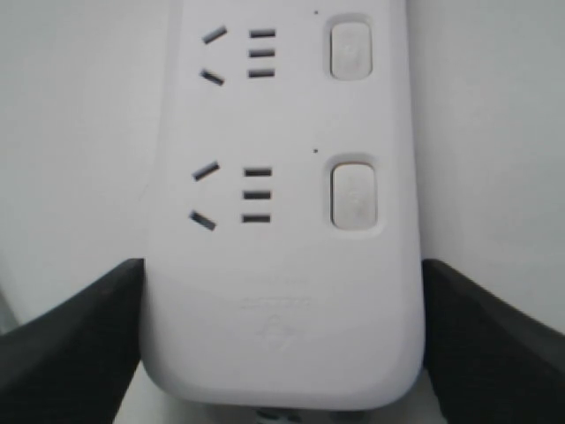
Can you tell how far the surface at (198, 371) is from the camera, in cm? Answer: 10.3 cm
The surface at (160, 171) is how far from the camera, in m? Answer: 0.116 m
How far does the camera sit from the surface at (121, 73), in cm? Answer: 16.7 cm
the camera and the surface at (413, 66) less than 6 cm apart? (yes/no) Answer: No
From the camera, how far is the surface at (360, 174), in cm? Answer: 11.0 cm
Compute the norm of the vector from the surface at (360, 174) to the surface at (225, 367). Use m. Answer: 0.057 m
